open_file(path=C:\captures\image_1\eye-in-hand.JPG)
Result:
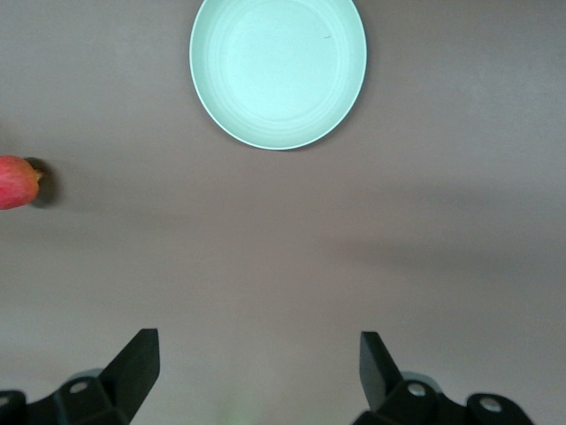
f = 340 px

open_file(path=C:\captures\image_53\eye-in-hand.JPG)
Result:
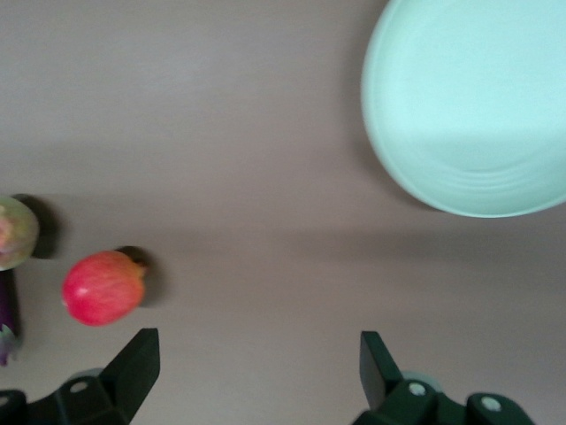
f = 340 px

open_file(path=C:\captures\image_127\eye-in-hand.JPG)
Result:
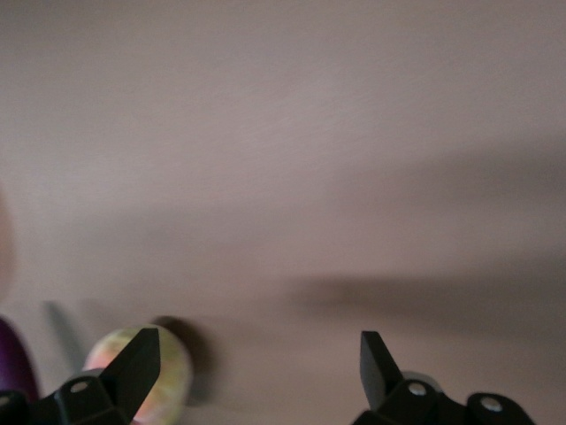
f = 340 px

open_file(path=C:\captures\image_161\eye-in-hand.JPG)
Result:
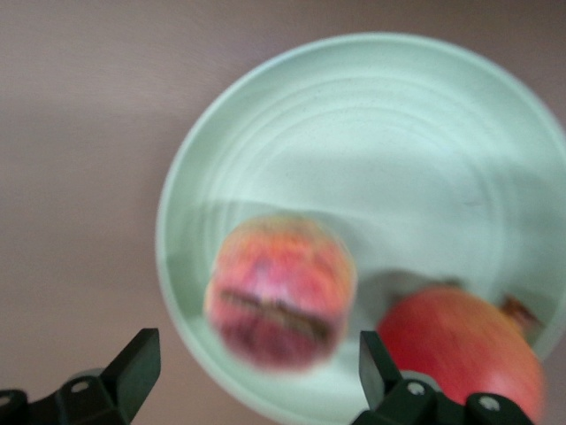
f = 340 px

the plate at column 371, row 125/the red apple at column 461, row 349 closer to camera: red apple
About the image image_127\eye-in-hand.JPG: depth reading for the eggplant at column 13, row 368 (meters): 0.29
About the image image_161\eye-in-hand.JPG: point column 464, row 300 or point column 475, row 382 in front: point column 475, row 382
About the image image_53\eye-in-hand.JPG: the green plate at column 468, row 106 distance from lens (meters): 0.30
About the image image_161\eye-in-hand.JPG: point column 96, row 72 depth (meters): 0.20
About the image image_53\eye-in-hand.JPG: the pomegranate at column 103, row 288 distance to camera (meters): 0.34
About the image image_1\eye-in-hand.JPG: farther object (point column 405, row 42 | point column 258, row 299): point column 258, row 299
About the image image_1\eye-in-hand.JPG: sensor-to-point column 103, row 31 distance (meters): 0.46
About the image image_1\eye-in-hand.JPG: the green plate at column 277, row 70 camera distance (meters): 0.46
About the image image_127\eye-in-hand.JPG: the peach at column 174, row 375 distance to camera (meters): 0.23
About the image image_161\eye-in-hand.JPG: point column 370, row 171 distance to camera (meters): 0.20
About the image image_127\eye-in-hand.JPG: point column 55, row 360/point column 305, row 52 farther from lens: point column 55, row 360
